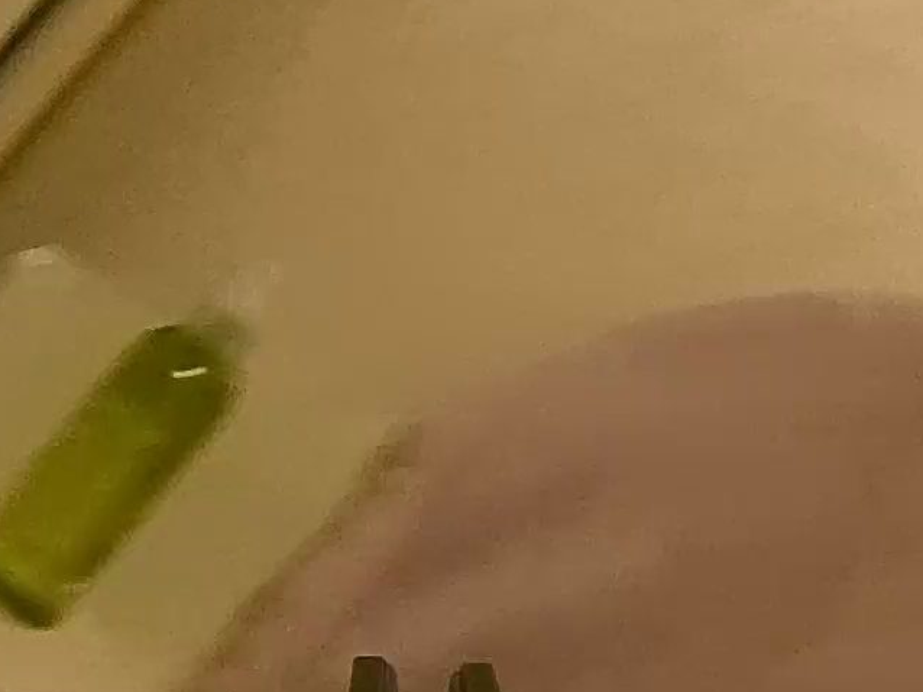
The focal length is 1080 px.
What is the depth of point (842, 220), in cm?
39.4
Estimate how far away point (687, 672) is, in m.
0.346
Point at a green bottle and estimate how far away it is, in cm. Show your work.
Pixel: (113, 471)
Edges: (63, 421), (159, 502)
Size in pixels = sqrt((159 - 63)^2 + (502 - 421)^2) = 126 px
True size ≈ 5.3 cm
Distance = focal length * true size / size in pixels = 1080 * 5.3 / 126 = 45.4 cm
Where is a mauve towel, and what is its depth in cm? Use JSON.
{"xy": [858, 587], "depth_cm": 33.4}
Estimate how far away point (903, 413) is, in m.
0.348
